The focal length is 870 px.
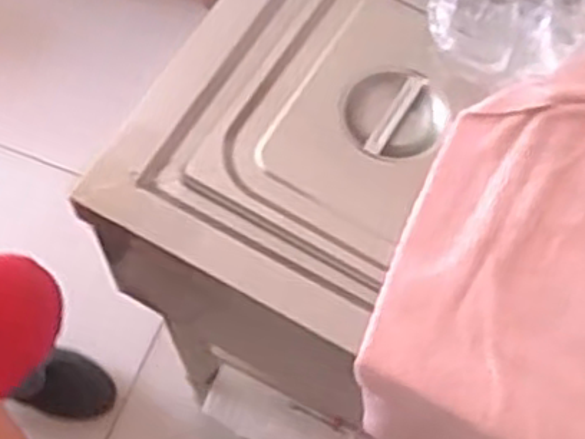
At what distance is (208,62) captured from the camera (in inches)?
32.62

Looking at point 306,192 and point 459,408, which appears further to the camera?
point 306,192

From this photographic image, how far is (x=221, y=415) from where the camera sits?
128.4 cm

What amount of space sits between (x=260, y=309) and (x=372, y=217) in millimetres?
128

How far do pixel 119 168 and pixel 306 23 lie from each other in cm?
23.4

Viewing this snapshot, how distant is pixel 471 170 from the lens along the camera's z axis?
789 millimetres

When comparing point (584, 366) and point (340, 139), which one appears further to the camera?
point (340, 139)

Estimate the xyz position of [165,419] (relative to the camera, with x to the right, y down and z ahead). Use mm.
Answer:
(-210, 333, 1446)

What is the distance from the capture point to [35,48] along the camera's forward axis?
5.772ft

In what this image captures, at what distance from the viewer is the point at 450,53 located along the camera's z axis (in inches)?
32.47

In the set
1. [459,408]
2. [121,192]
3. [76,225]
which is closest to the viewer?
[459,408]

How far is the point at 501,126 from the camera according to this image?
802mm

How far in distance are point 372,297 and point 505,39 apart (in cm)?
26.2

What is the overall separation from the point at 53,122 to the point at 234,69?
3.068 feet

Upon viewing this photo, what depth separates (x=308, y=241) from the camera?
75.5 cm

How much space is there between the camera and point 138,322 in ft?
4.826

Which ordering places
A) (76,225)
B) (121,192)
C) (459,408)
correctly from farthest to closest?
(76,225) → (121,192) → (459,408)

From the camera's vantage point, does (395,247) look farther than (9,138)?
No

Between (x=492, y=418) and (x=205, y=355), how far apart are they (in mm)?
688

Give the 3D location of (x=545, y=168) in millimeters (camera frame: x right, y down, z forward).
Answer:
(229, -46, 786)

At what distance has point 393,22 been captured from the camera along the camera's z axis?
0.861 meters

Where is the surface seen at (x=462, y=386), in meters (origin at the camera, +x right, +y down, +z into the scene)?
(0.136, 0.134, 0.689)

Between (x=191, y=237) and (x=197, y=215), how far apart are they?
24mm
